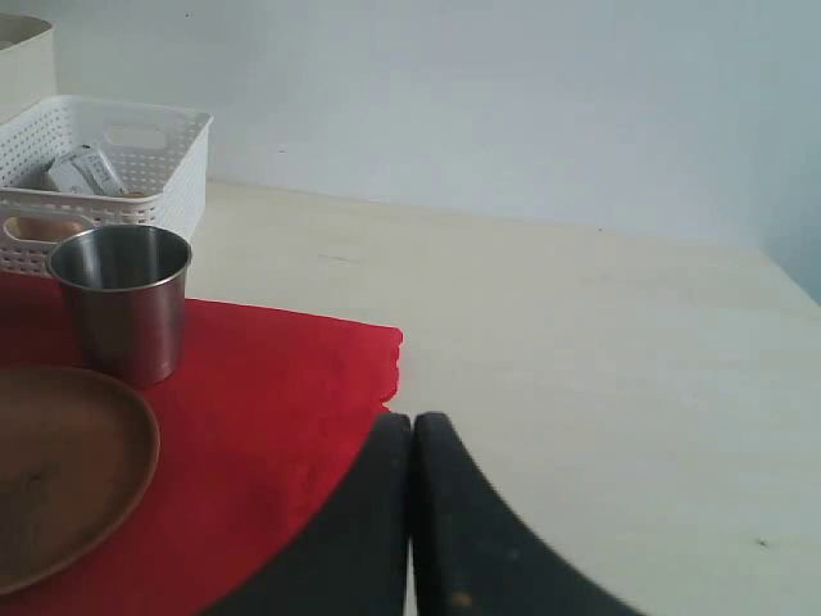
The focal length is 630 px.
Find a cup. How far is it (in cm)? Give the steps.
Position in the image: (118, 272)
Edges: (106, 372), (123, 225)
Apparent size = sqrt((123 - 106)**2 + (372 - 225)**2) = 148 px
Physical size ~ 9.3 cm
Depth = focal length * physical size / apparent size = 630 * 9.3 / 148 = 39.6 cm
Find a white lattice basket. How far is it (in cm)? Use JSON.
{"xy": [155, 146], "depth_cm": 61.5}
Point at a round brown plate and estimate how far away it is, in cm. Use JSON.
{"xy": [78, 433], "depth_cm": 34.7}
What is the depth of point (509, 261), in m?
0.62
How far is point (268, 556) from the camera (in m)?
0.30
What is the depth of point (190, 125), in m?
0.61
